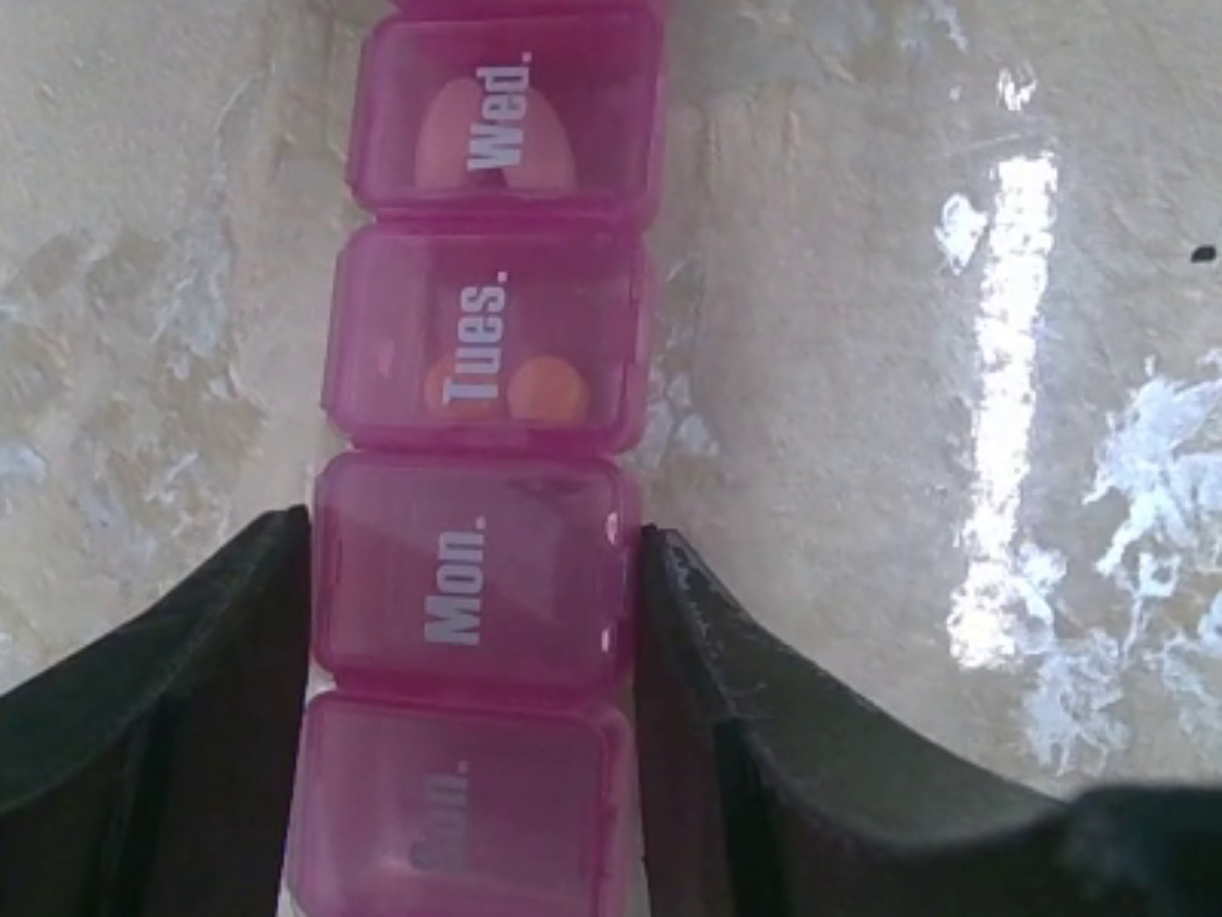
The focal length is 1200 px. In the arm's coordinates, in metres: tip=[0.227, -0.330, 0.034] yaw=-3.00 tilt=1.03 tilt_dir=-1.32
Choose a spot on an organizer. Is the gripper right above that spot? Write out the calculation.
Organizer: pixel (468, 750)
Spot straight below the gripper: (473, 557)
Error right in the image: about 0.002 m
Error up in the image: about -0.022 m
Image right, in the arm's axes = (cos(yaw), sin(yaw)) = (cos(-3.00), sin(-3.00)) = (-0.990, -0.141)
Image up, in the arm's axes = (-sin(yaw), cos(yaw)) = (0.141, -0.990)
Move = error right * image right + error up * image up = 0.002 * (-0.990, -0.141) + (-0.022) * (0.141, -0.990) = (-0.005, 0.021) m
New position = tip + move = (0.227, -0.330) + (-0.005, 0.021) = (0.222, -0.309) m
Distance to move = sqrt((-0.005)^2 + 0.021^2) = 0.022 m
Lined up (within 0.02 m)? 0.022 >= 0.02, so no
